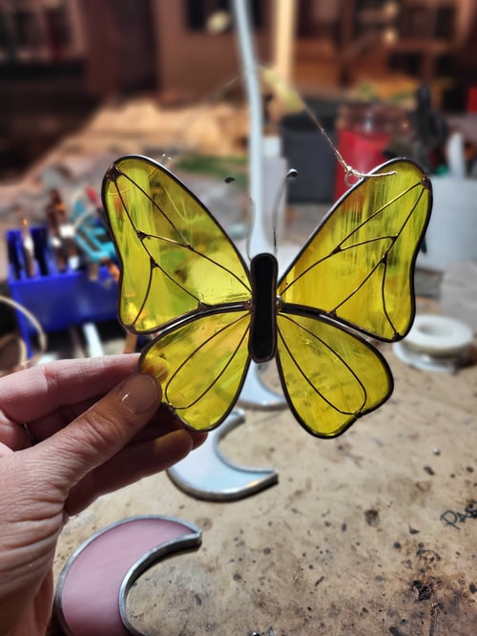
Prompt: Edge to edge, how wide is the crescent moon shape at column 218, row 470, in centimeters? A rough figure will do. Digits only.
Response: 8

